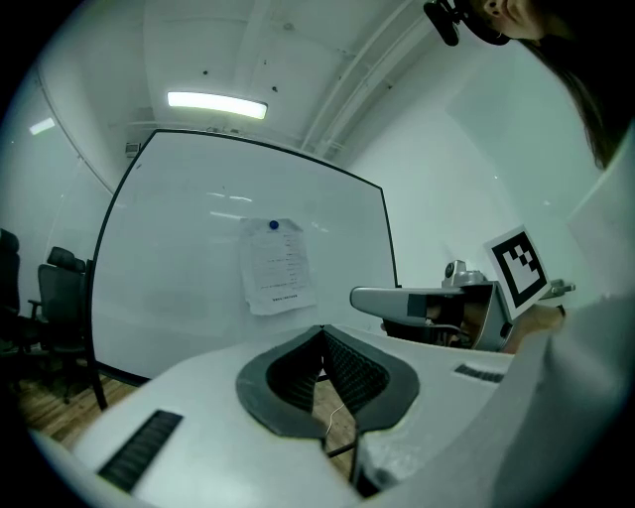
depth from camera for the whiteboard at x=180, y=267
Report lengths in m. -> 0.331 m
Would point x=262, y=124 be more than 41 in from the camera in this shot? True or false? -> True
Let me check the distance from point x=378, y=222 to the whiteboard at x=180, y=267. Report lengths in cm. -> 82.7 cm
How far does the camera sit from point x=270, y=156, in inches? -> 21.5 in
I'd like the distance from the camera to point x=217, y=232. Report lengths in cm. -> 40.1 cm
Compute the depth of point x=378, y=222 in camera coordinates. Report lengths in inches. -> 28.8 in
